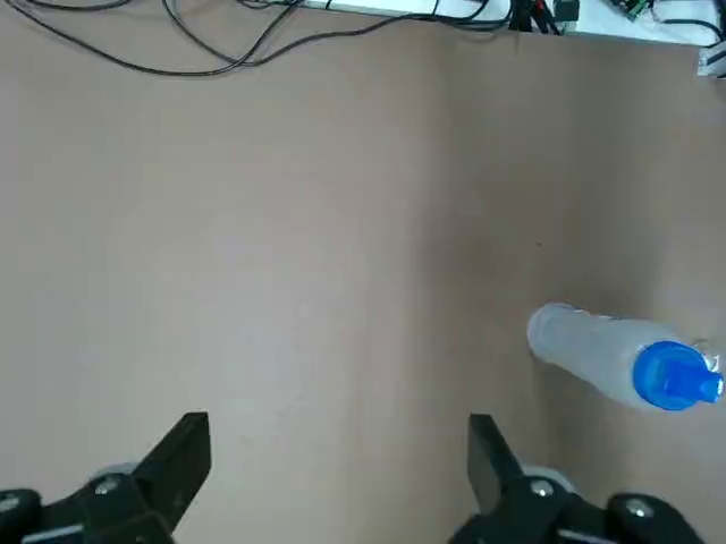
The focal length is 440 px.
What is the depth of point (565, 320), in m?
0.557
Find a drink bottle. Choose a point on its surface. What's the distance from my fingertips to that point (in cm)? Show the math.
Where the fingertips would meet: pixel (341, 421), depth ≈ 15.6 cm
Drink bottle: pixel (618, 364), depth ≈ 43.0 cm
Forward = object depth - fingertip depth = 43.0 - 15.6 = 27.4 cm
Right of the fingertips ≈ 25.8 cm
Down from the fingertips ≈ 3.4 cm
Straight-line distance = sqrt(forward^2 + right^2 + down^2) = sqrt(27.4^2 + 25.8^2 + 3.4^2) = 37.8 cm
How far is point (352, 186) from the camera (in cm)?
62.5
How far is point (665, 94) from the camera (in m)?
0.628
